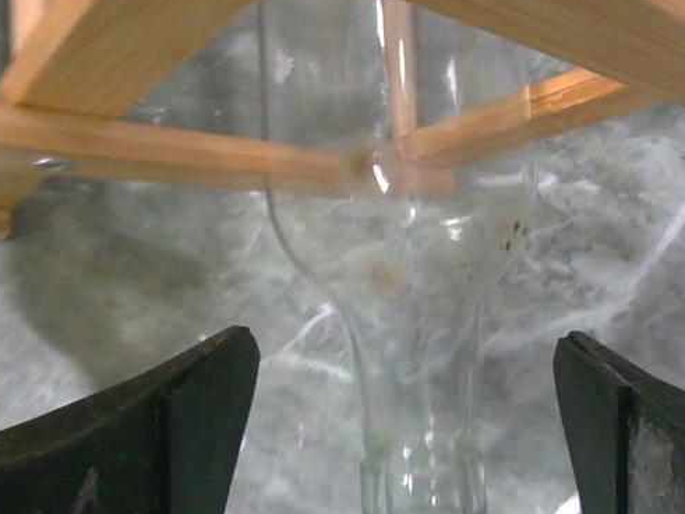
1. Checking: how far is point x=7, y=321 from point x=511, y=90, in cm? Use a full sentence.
As the crow flies, point x=7, y=321 to point x=511, y=90 is 19.3 cm.
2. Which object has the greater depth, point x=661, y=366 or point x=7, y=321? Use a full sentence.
Of point x=661, y=366 and point x=7, y=321, the camera is farther from point x=7, y=321.
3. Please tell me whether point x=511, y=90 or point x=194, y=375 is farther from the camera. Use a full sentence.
Comparing point x=194, y=375 and point x=511, y=90, the more distant object is point x=511, y=90.
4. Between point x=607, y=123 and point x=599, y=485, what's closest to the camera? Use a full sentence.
Between point x=599, y=485 and point x=607, y=123, the nearer to the camera turns out to be point x=599, y=485.
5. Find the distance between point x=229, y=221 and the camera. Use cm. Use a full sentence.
Relative to the camera, point x=229, y=221 sits at a depth of 22.5 cm.
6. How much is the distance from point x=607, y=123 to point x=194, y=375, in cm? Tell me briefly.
Straight-line distance, point x=607, y=123 to point x=194, y=375: 16.7 cm.
